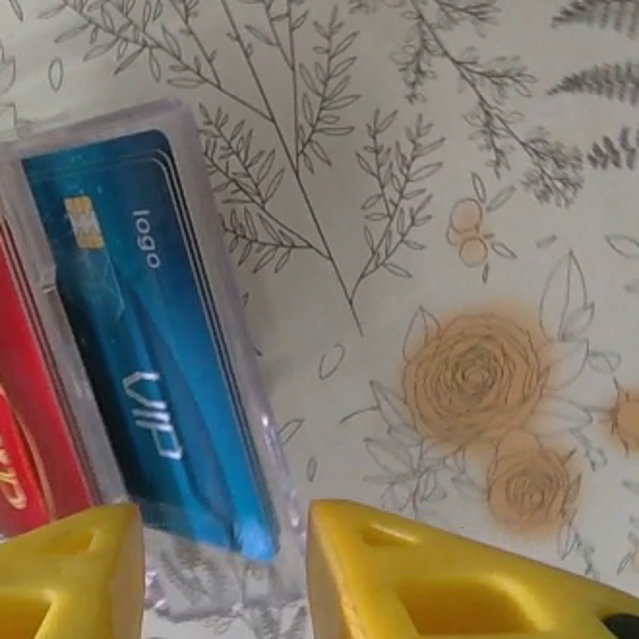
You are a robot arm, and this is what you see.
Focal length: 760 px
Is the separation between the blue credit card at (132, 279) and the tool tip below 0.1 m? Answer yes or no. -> yes
